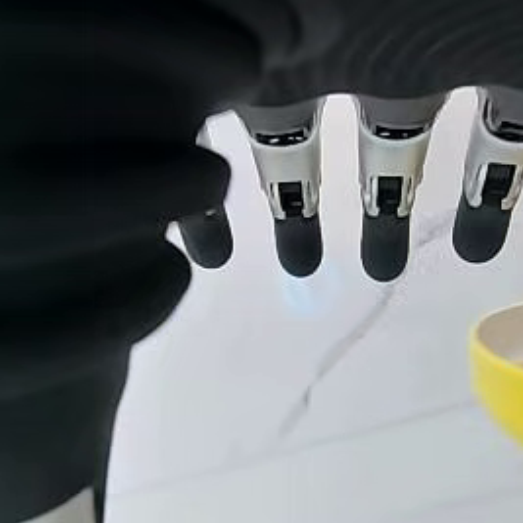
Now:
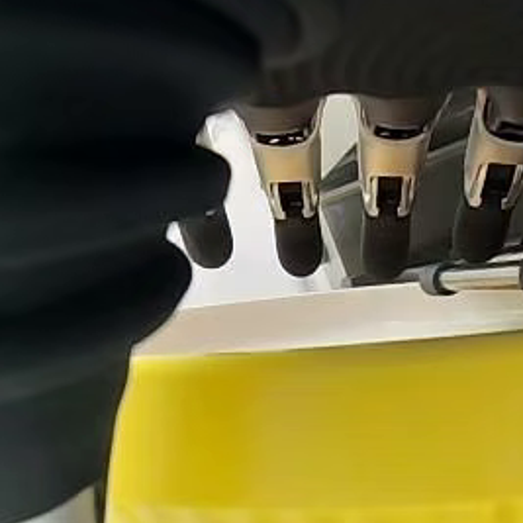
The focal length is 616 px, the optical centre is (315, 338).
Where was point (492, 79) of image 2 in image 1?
on the gripper
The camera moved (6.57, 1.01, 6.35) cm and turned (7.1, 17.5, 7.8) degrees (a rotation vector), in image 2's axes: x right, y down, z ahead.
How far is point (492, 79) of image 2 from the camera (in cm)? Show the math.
In image 1: it moves with the camera, so can't triangulate
Depth ≈ 9.0 cm
